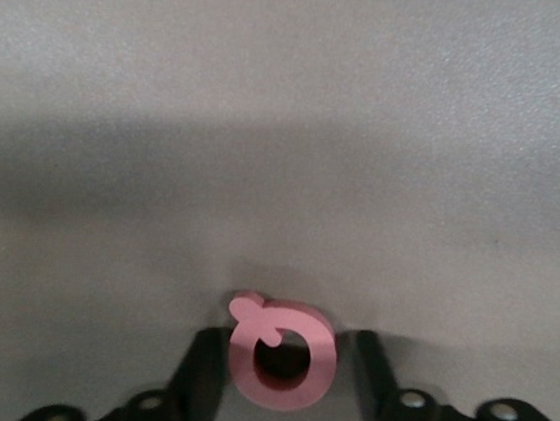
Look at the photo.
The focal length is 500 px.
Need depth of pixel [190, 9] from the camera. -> 0.15 metres
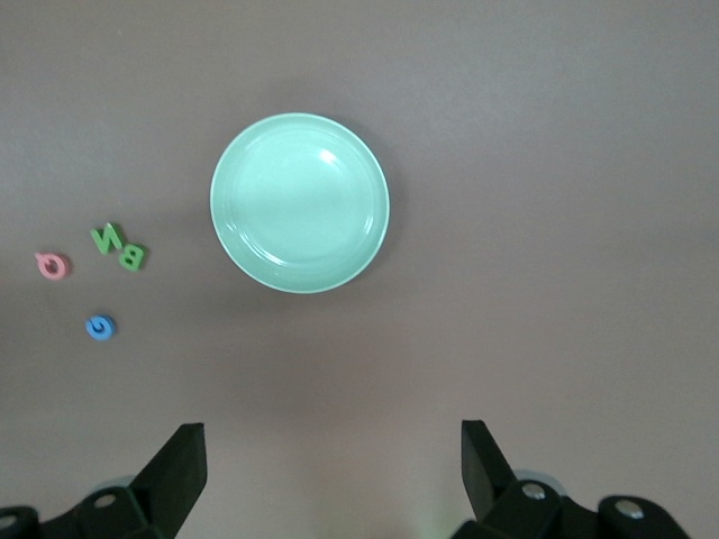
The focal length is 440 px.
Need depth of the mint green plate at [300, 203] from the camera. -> 0.50 metres
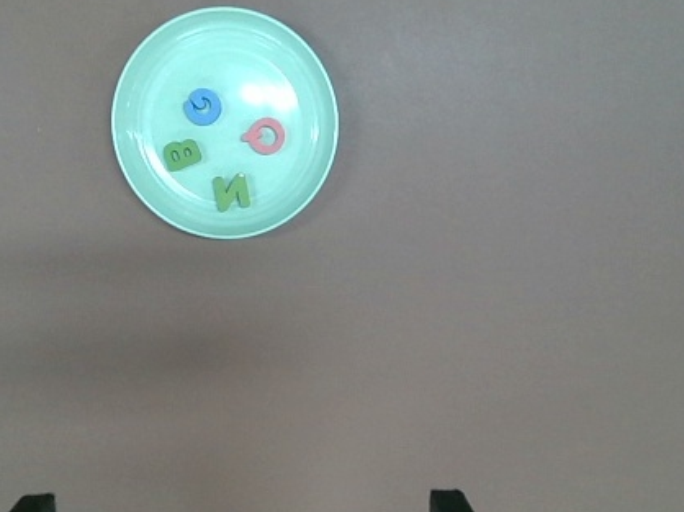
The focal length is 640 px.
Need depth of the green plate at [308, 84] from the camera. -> 0.56 metres
